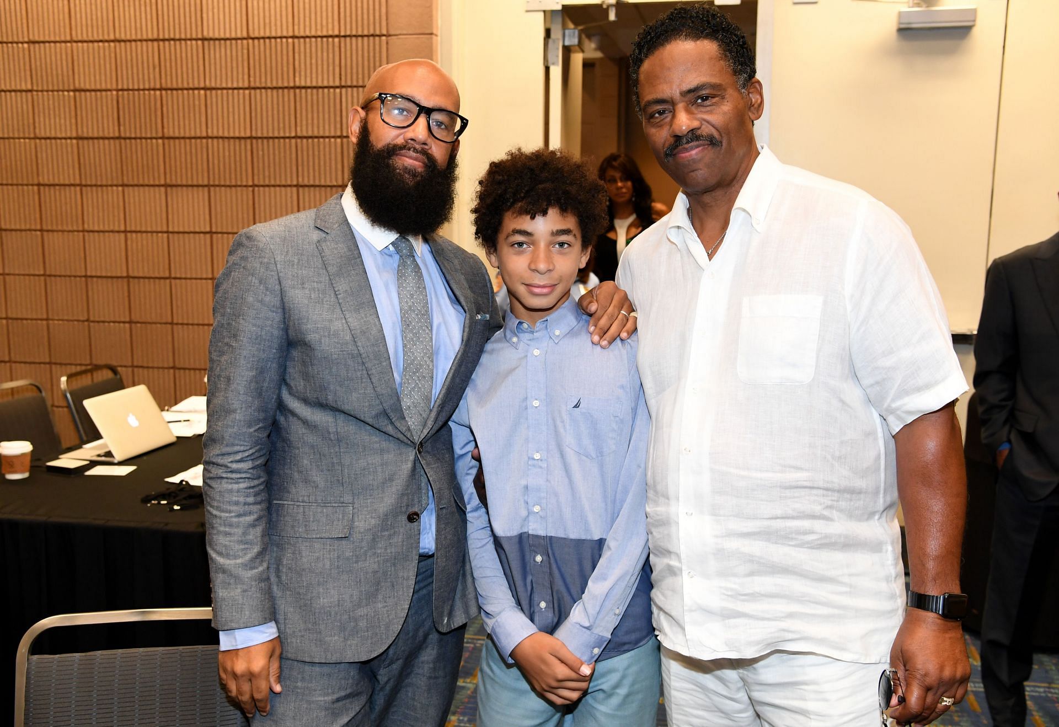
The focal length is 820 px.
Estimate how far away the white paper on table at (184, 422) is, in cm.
392.4
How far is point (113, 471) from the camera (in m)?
3.15
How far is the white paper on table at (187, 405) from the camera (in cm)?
425.4
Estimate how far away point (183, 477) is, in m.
2.98
